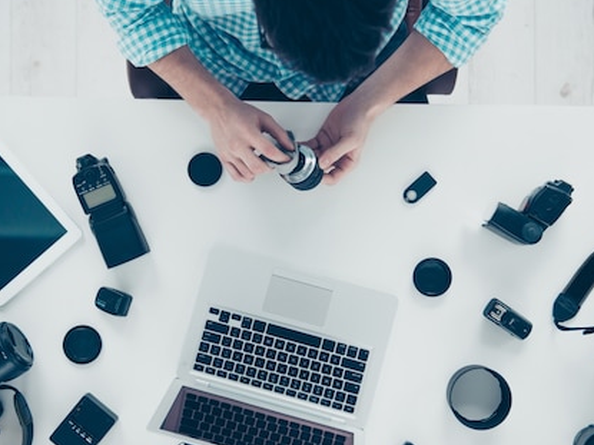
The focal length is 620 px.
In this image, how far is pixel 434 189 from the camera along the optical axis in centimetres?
110

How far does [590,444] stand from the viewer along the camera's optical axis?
108 cm

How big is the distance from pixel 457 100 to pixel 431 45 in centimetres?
73

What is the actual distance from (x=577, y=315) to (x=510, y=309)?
130 millimetres

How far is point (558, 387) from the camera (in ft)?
3.63

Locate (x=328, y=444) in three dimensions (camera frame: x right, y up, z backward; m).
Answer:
(0.05, -0.38, -1.08)

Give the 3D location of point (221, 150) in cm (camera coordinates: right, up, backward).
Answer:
(-13, 12, -106)

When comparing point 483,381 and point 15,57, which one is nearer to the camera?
point 483,381

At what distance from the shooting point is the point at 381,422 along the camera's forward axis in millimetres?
1112

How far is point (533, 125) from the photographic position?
42.9 inches

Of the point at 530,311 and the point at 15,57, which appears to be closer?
the point at 530,311

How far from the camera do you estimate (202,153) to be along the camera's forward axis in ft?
3.64

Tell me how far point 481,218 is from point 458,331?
205mm

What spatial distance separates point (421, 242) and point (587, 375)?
37cm

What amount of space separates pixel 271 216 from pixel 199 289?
18cm

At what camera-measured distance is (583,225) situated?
1101 mm

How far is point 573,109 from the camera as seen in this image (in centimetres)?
108

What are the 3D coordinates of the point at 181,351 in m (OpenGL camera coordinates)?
(-0.21, -0.23, -1.12)

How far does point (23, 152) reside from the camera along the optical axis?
3.66 feet

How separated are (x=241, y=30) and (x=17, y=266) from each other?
58 cm
